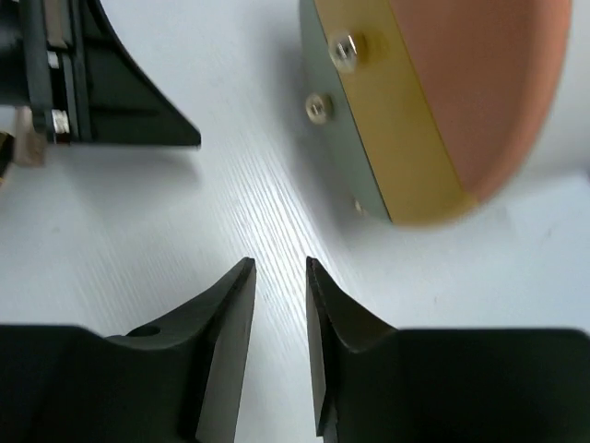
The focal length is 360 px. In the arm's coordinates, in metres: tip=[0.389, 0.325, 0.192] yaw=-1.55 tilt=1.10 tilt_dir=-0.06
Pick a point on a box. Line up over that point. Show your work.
Box: pixel (442, 102)
Going straight down, the gripper lands at: (259, 284)
Gap right in the image ≈ 0.079 m
Gap up in the image ≈ 0.081 m
Image right, in the arm's axes = (cos(yaw), sin(yaw)) = (cos(-1.55), sin(-1.55)) = (0.021, -1.000)
Image up, in the arm's axes = (-sin(yaw), cos(yaw)) = (1.000, 0.021)
Move = gap right · image right + gap up · image up = 0.079 · (0.021, -1.000) + 0.081 · (1.000, 0.021) = (0.083, -0.077) m
New position = tip + move = (0.389, 0.325) + (0.083, -0.077) = (0.472, 0.248) m
Length of the move = √(0.083² + (-0.077)²) = 0.113 m
Lined up already (within 0.02 m)? 0.113 ≥ 0.02, so no
